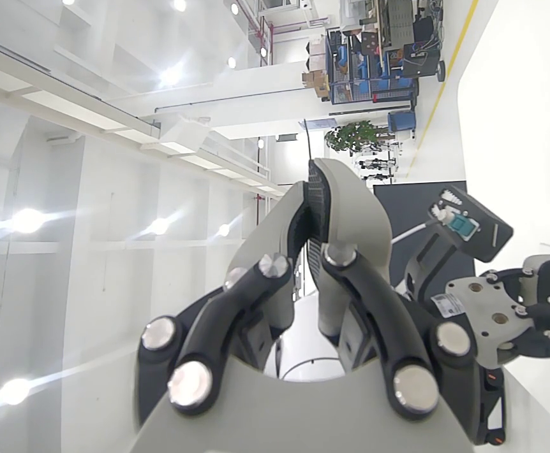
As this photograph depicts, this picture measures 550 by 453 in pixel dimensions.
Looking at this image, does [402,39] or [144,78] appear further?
[144,78]

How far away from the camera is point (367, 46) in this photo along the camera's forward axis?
12.281 feet

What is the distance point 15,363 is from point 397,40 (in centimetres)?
541.8

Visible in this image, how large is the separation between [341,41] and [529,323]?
15.069 ft

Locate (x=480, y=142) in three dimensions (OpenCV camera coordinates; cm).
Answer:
(41.4, -16.5, 54.9)

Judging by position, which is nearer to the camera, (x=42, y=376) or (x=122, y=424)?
(x=42, y=376)

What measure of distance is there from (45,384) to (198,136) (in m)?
3.069

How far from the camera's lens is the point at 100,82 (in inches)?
127.96

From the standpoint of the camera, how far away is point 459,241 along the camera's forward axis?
0.741ft

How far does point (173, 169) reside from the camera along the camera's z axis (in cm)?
436.8

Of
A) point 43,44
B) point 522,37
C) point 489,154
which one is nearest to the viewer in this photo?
point 522,37

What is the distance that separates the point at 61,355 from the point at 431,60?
17.166ft

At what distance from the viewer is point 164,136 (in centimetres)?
367.7

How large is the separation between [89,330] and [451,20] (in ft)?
16.509

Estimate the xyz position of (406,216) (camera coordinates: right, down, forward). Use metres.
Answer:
(0.760, -0.056, 1.658)

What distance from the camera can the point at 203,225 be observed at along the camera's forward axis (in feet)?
16.114

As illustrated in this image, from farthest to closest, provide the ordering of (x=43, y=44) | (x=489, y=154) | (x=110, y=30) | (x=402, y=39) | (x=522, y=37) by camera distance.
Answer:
1. (x=402, y=39)
2. (x=110, y=30)
3. (x=43, y=44)
4. (x=489, y=154)
5. (x=522, y=37)

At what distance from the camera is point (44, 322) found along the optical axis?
3.174 m

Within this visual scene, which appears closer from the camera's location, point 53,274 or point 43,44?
point 43,44

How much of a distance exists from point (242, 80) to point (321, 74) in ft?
3.791

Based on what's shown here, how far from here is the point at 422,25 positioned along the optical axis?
332.0cm

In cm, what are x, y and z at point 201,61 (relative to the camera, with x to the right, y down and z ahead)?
(-109.0, -257.3, 449.3)

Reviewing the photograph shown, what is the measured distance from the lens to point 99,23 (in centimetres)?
302.6
